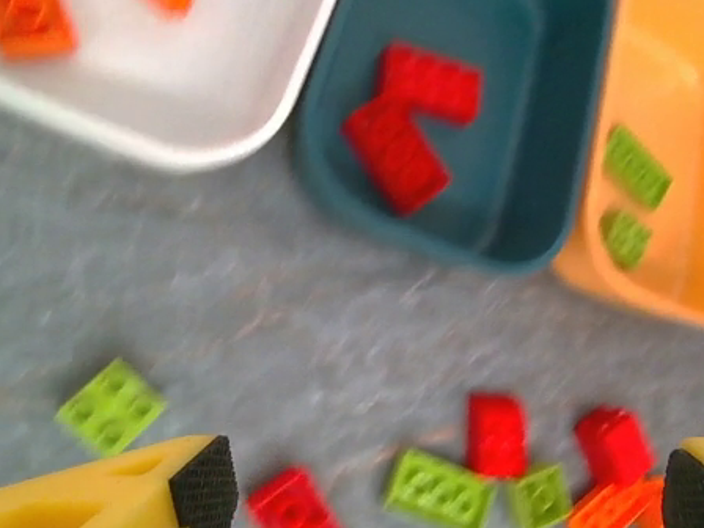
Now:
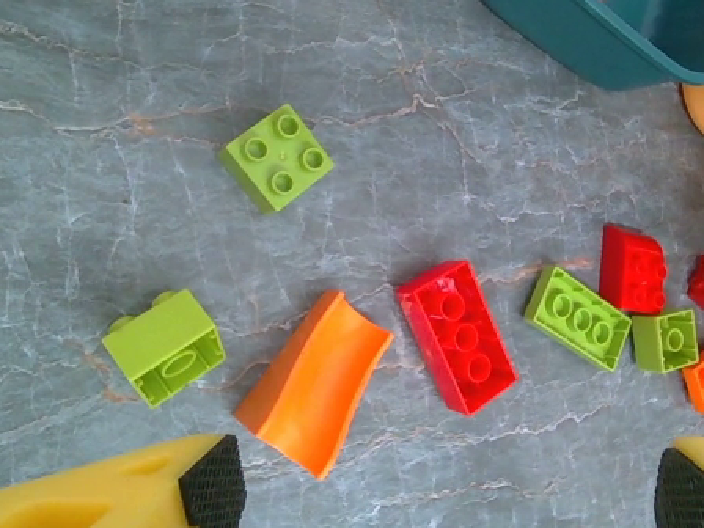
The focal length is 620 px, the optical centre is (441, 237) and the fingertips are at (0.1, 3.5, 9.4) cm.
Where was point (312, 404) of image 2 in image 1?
out of view
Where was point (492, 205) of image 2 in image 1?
[344, 398]
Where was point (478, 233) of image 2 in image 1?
[331, 427]
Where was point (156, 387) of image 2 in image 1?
out of view
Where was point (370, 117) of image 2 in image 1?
[213, 341]
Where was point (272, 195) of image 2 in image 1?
[103, 448]
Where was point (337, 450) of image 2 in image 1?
out of view
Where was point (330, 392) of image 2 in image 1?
out of view
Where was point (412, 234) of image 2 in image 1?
[261, 443]
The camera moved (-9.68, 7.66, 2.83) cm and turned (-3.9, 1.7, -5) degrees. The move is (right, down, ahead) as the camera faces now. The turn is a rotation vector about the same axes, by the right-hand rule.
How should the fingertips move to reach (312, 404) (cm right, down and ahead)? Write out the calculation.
In image 1: out of view, so can't triangulate
Depth ≈ 23.6 cm
Right of the camera = (x - centre x) × depth / focal length = (312 - 441) × 23.6 / 620 = -4.9 cm
Down from the camera = (y - centre y) × depth / focal length = (404 - 237) × 23.6 / 620 = 6.4 cm
Offset = (right, down, depth) - fingertips = (-4.9, 6.4, 23.6) - (0.1, 3.5, 9.4) = (-5.0, 2.9, 14.2) cm
If I closed now, would that point be between the fingertips? no
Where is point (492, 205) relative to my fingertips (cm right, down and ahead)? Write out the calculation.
In image 1: (344, 398)
Lens distortion: small
With the camera's turn undone = (344, 398) rotated by (3.9, -1.7, 5) degrees = (315, 345)
Parallax in x = 315 - 492 = -177 px
Pixels from centre = 315 - 441 = -126 px
Depth = (focal length × move right - pixels from centre × move ahead) / parallax = (620 × (-9.68) - (-126) × 2.83) / (-177) = (-6001.6 - (-356.58)) / (-177) = -5645.02 / (-177) = 31.9 cm
Right of the camera = (x - centre x) × depth / focal length = (492 - 441) × 31.9 / 620 = 2.6 cm
Down from the camera = (y - centre y) × depth / focal length = (205 - 237) × 31.9 / 620 = -1.6 cm
Offset = (right, down, depth) - fingertips = (2.6, -1.6, 31.9) - (0.1, 3.5, 9.4) = (2.5, -5.1, 22.5) cm
If I closed now, would that point be between the fingertips? no
